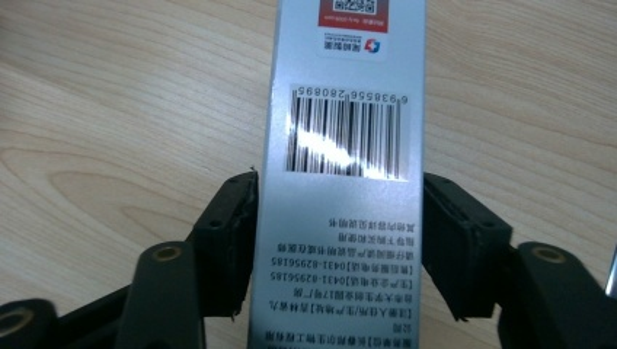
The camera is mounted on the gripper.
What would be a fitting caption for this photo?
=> Gripper holding a medical-style package
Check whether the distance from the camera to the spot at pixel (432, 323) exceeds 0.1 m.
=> Yes.
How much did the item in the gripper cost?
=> Can't tell from the photo
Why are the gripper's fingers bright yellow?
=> They aren't yellow; the gripper's fingers are black.
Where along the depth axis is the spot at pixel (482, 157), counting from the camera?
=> Approximately 0.158 m.
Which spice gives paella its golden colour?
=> Saffron
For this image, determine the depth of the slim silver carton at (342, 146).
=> 0.072 m from the camera.
